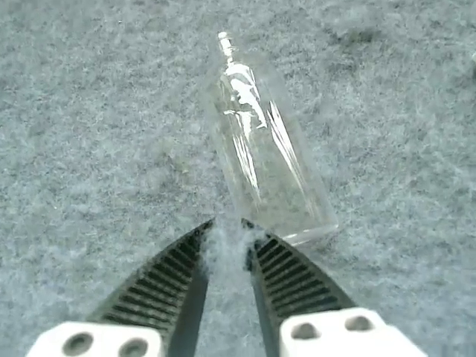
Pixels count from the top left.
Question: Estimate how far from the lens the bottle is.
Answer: 0.176 meters

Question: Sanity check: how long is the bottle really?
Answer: 0.129 meters

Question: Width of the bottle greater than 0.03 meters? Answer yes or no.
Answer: Yes

